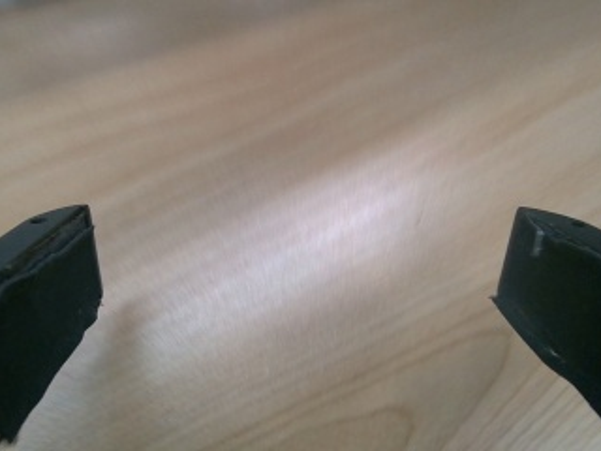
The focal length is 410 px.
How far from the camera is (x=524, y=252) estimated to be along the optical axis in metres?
0.087

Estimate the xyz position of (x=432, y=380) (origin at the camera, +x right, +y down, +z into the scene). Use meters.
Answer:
(0.036, 0.042, 0.114)

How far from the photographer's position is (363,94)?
0.532ft

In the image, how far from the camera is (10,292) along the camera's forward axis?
6.0 centimetres

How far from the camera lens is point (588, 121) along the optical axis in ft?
0.569

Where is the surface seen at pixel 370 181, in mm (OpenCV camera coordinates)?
(24, -15, 143)

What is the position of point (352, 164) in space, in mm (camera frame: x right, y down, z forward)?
(18, -21, 145)

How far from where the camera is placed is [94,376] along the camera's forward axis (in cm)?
10.0

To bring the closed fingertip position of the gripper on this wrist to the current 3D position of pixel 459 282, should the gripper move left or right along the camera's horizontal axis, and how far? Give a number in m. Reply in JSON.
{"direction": "right", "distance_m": 0.046}

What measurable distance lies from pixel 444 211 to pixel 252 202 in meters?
0.065

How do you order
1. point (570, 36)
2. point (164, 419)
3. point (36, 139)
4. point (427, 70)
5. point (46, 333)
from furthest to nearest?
1. point (570, 36)
2. point (427, 70)
3. point (36, 139)
4. point (164, 419)
5. point (46, 333)

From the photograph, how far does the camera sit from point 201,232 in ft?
0.406

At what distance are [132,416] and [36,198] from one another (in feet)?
0.236

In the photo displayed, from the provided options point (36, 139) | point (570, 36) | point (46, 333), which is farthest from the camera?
point (570, 36)

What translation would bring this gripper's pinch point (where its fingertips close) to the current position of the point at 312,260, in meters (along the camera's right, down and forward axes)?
(0.001, 0.009, 0.013)

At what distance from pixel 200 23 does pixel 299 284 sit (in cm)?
12.1

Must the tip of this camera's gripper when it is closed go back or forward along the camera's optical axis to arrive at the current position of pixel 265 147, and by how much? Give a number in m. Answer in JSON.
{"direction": "forward", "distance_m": 0.031}

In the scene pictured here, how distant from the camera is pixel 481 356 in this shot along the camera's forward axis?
119mm

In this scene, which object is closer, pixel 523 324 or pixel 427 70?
pixel 523 324

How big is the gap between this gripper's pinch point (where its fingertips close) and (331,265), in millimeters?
18

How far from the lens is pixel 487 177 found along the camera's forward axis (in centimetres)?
15.1

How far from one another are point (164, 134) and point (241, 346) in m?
0.077

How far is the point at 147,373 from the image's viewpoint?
0.337 feet

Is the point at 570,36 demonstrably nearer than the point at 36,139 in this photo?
No

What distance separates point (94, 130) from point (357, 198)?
93 mm

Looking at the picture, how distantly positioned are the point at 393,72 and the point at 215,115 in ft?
0.253
